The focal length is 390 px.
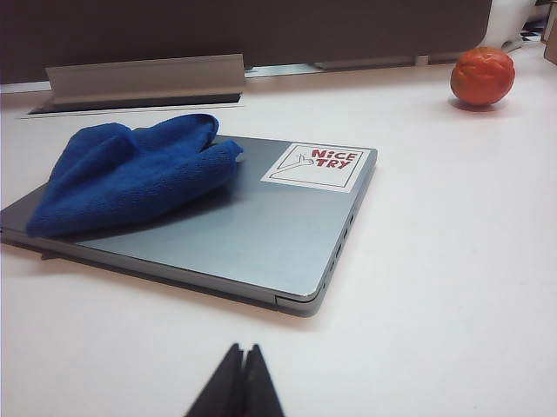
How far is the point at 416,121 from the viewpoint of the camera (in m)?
0.528

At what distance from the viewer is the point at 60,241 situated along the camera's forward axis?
334 mm

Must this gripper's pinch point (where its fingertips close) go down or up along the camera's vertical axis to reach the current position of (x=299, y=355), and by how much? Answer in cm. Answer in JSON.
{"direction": "down", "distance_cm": 5.5}

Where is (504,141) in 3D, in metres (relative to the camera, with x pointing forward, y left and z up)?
(0.461, -0.256, 0.077)

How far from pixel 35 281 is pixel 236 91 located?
47.5 centimetres

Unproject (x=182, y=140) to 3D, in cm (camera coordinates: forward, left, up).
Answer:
(44.3, 11.3, 7.5)

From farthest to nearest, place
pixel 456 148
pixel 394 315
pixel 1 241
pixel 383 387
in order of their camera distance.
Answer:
pixel 456 148 > pixel 1 241 > pixel 394 315 > pixel 383 387

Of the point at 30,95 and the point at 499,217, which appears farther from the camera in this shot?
the point at 30,95

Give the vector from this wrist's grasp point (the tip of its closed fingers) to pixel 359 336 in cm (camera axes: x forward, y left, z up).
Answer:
(15.9, -5.8, -4.6)

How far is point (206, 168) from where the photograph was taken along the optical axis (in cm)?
34.6

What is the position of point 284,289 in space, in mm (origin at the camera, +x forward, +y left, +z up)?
(267, 0, -56)

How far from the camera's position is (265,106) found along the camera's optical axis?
62.5 cm

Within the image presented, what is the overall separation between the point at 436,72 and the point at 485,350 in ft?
1.881

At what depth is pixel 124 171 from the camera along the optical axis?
373 millimetres

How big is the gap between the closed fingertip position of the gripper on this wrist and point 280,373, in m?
0.155

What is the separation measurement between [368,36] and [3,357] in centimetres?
67.8

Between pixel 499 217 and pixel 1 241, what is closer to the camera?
pixel 499 217

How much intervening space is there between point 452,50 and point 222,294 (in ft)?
2.097

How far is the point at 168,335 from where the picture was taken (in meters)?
0.268

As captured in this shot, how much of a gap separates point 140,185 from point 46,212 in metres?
0.080

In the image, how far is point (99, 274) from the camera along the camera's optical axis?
325 millimetres

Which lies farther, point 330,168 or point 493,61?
point 493,61

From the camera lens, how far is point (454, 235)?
32.8cm

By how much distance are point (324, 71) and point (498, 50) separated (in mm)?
315

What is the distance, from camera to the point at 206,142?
446mm

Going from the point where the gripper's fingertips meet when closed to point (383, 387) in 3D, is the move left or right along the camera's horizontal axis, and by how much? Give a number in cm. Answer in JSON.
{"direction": "right", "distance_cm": 6.6}

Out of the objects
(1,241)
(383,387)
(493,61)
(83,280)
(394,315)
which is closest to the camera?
(383,387)
